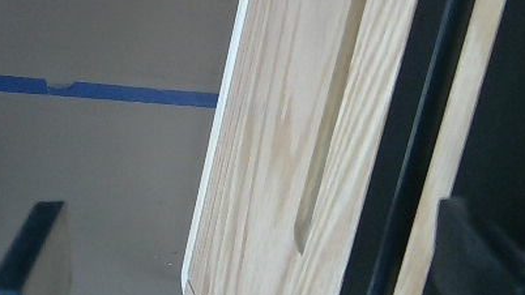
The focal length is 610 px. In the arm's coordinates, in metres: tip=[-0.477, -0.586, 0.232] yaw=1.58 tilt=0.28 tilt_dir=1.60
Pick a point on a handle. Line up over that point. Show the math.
Handle: pixel (431, 99)
Where the gripper would land: (130, 63)
Gap right in the picture ≈ 0.034 m
Gap up in the picture ≈ 0.035 m (as if seen from straight overhead; perspective puts the point's pixel below the landing spot)
Picture right, in the arm's axes = (cos(yaw), sin(yaw)) = (cos(1.58), sin(1.58)) = (-0.009, 1.000)
Picture up, in the arm's axes = (-sin(yaw), cos(yaw)) = (-1.000, -0.009)
Move = gap right × picture right + gap up × picture up = 0.034 × (-0.009, 1.000) + 0.035 × (-1.000, -0.009) = (-0.035, 0.034) m
New position = tip + move = (-0.477, -0.586) + (-0.035, 0.034) = (-0.512, -0.552) m
Length of the move = √((-0.035)² + 0.034²) = 0.049 m
Lined up already (within 0.02 m)? 0.049 ≥ 0.02, so no
